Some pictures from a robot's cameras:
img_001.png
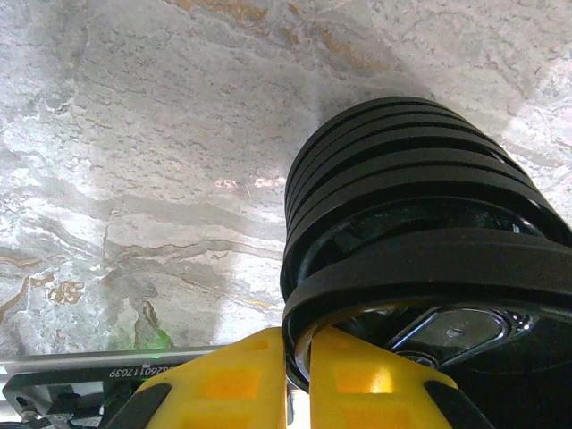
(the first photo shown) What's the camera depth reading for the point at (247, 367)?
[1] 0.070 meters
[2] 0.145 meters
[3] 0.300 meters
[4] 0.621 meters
1
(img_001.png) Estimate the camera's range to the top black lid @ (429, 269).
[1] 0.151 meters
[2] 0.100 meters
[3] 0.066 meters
3
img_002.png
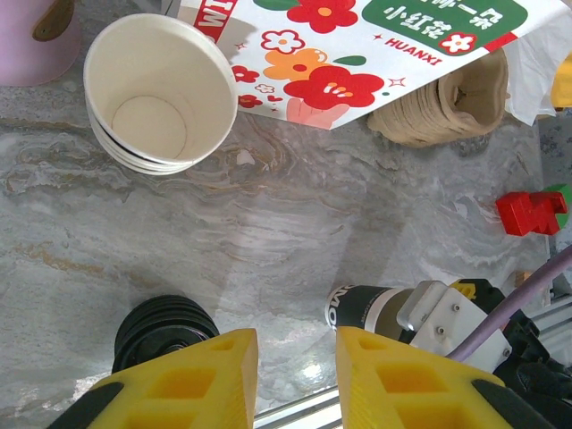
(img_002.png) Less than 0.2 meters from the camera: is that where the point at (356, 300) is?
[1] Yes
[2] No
2
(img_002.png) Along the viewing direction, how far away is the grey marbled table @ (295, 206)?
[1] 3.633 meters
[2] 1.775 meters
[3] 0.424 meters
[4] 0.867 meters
3
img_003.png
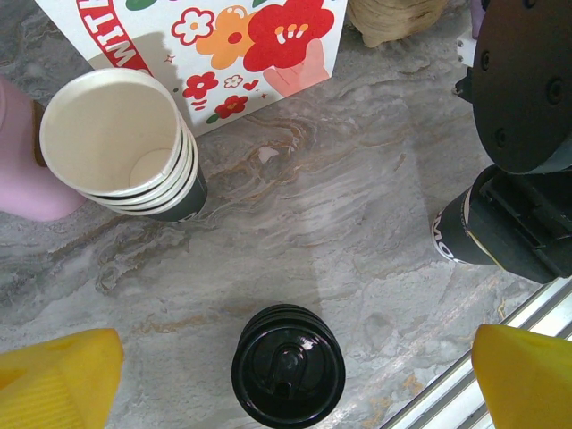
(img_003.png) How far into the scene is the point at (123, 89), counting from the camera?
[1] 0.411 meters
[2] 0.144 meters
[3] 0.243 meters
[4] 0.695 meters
3
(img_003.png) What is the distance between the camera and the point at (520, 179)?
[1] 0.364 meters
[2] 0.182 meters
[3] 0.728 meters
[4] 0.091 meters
2
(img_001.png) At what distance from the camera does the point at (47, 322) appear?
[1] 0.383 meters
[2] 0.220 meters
2
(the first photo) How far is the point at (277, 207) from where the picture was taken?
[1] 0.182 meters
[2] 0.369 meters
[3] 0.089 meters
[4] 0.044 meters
1
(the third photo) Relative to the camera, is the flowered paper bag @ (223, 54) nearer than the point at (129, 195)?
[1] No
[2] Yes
1
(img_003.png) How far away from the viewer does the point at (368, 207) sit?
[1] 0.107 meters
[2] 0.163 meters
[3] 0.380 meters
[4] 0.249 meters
3
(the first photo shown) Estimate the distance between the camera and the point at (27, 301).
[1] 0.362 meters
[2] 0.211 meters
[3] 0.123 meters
2
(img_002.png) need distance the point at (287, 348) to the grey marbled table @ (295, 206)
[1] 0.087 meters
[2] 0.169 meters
2
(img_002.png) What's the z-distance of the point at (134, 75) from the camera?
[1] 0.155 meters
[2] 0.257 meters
2
